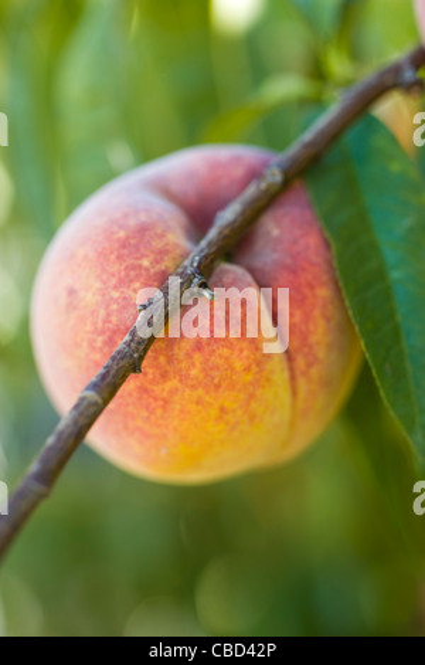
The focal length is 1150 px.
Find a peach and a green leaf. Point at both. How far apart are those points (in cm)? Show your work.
Peach: pixel (197, 373), depth ~ 23.7 cm
Green leaf: pixel (264, 105), depth ~ 30.3 cm
Difference across the image ~ 7.0 cm
Depth difference = 30.3 - 23.7 = 6.6 cm
Distance = sqrt(difference across the image**2 + depth difference**2) = sqrt(7.0**2 + 6.6**2) = 9.6 cm
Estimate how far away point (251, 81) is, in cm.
37.0
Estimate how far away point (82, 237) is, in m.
0.252
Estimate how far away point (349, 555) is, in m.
0.367
